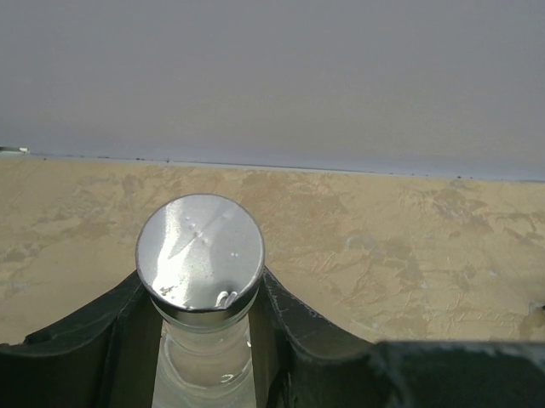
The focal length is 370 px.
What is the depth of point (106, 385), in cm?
6.9
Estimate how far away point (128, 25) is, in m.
0.26
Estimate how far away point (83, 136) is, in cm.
37.9
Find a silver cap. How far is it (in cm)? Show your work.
Position in the image: (199, 246)
Edge pixels: (136, 262), (263, 262)
Span in pixels = 263 - 136 = 127 px
Actual span ≈ 3.4 cm
Depth = focal length * actual span / span in pixels = 370 * 3.4 / 127 = 9.9 cm
